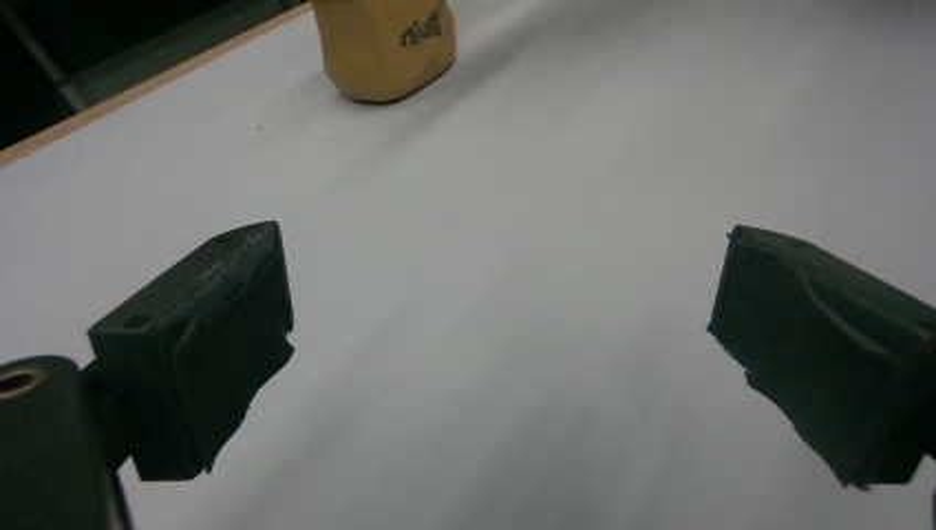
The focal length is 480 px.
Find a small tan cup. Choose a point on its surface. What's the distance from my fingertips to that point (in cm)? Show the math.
Where the fingertips would meet: at (489, 244), depth: about 10.8 cm
Small tan cup: at (385, 47), depth: about 26.3 cm
Ahead = object depth - fingertip depth = 26.3 - 10.8 = 15.5 cm
Right of the fingertips: about -5.0 cm
Down from the fingertips: about -11.5 cm
Distance = sqrt(ahead^2 + right^2 + down^2) = sqrt(15.5^2 + (-5.0)^2 + (-11.5)^2) = 19.9 cm
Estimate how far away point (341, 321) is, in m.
0.18
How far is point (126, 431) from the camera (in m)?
0.07
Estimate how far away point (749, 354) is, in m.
0.09
